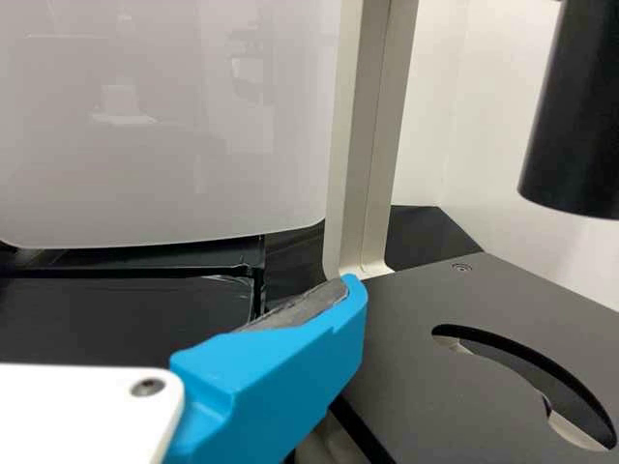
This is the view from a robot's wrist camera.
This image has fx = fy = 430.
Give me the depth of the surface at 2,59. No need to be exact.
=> 31cm
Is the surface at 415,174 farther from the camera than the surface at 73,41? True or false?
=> true
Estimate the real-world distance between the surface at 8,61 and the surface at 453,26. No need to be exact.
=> 67cm
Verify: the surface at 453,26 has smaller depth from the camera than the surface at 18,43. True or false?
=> false
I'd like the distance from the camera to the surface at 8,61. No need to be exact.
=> 31cm
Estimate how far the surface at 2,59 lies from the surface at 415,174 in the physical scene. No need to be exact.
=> 69cm
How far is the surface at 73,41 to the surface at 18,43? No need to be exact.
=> 4cm
